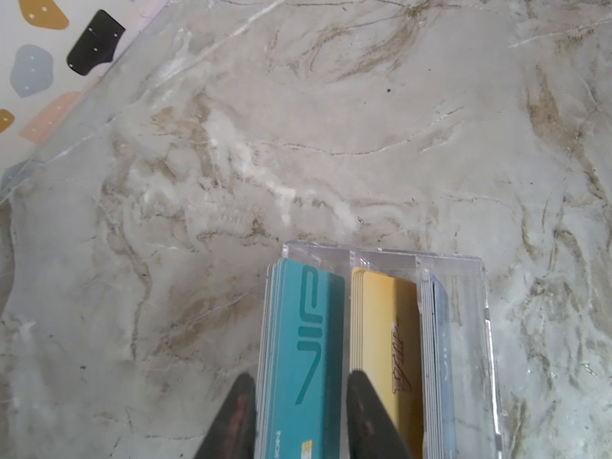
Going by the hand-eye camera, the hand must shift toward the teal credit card down.
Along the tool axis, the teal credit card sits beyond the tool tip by 0.032 metres.
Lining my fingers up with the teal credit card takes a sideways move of 0.002 metres right.
